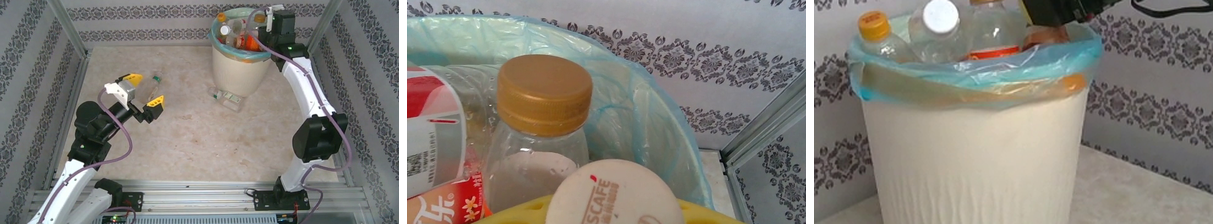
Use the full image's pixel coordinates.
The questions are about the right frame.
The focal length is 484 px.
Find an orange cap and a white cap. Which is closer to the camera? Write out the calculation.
Orange cap: pixel (873, 23), depth ≈ 47.8 cm
White cap: pixel (940, 16), depth ≈ 42.8 cm
Depths: 42.8 < 47.8
Closer: white cap
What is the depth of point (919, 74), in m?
0.413
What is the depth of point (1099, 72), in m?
0.927
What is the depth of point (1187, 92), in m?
0.813
